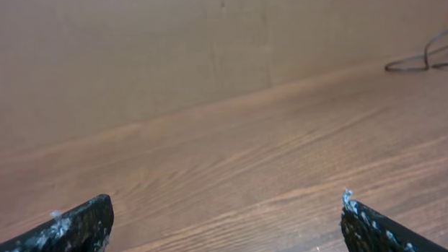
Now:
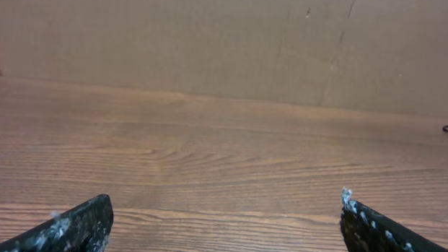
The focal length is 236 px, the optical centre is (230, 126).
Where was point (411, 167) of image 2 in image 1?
[364, 114]
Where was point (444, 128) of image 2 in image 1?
[387, 67]
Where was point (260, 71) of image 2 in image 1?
[202, 75]
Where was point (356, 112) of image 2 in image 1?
[305, 81]
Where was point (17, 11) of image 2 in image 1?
out of view
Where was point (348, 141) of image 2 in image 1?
[303, 110]
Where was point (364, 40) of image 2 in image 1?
[286, 13]
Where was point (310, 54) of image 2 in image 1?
[243, 43]
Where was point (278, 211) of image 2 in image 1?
[249, 203]
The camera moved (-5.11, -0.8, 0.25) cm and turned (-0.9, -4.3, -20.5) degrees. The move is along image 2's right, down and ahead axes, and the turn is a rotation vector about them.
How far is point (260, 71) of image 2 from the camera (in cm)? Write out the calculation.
Match in image 1: (202, 75)
Lens distortion: small
With the camera's turn undone = (202, 75) rotated by (0.9, 4.3, 20.5) degrees = (240, 68)
Shift in x = 240 - 260 = -20 px
Pixels from centre = 240 - 230 = 10 px
Depth = (focal length × move right - pixels from centre × move ahead) / shift = (236 × (-5.11) - 10 × 0.25) / (-20) = (-1205.96 - 2.5) / (-20) = -1208.46 / (-20) = 60.4 cm
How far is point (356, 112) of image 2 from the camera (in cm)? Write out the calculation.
Match in image 1: (305, 81)
Lens distortion: small
With the camera's turn undone = (305, 81) rotated by (0.9, 4.3, 20.5) degrees = (337, 109)
Shift in x = 337 - 356 = -19 px
Pixels from centre = 337 - 230 = 107 px
Depth = (focal length × move right - pixels from centre × move ahead) / shift = (236 × (-5.11) - 107 × 0.25) / (-19) = (-1205.96 - 26.75) / (-19) = -1232.71 / (-19) = 64.9 cm
